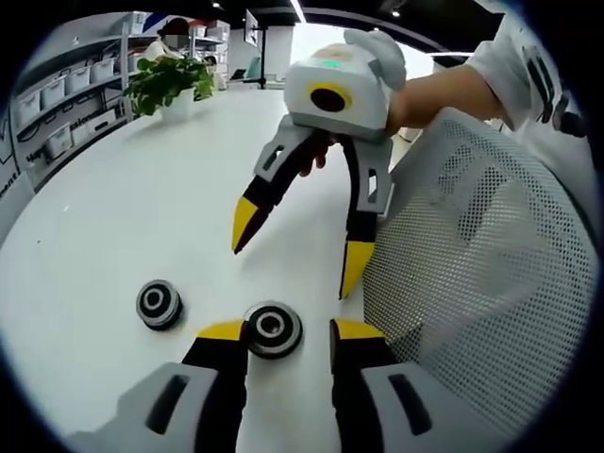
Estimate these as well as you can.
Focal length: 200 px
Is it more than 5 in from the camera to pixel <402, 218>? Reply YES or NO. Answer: YES
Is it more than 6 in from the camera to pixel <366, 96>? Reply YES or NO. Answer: NO
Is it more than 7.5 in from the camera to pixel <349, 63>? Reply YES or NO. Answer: NO
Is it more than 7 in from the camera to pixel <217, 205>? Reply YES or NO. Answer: YES
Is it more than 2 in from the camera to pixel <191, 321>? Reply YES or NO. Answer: YES
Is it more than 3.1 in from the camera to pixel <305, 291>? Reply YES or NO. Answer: YES
